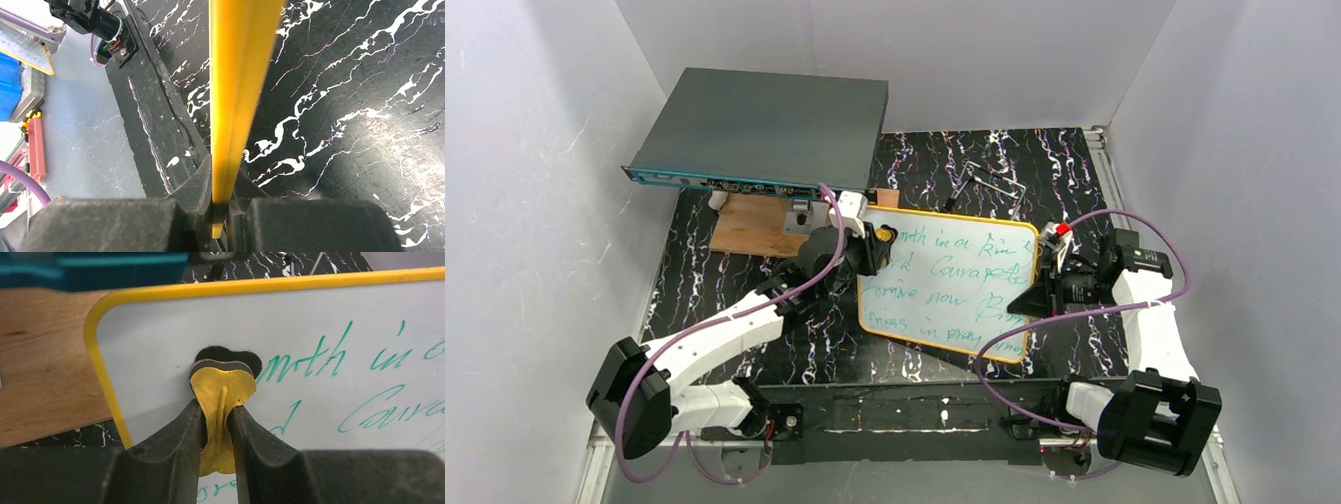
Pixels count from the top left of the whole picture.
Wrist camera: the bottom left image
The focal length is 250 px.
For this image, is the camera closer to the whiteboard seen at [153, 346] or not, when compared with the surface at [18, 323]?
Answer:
yes
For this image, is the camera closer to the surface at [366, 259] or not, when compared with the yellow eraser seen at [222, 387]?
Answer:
no
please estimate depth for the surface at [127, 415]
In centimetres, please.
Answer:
~15 centimetres
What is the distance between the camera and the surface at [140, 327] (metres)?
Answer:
~0.12 metres
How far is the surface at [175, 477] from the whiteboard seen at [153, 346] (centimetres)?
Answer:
~8 centimetres
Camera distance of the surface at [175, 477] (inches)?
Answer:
~3 inches
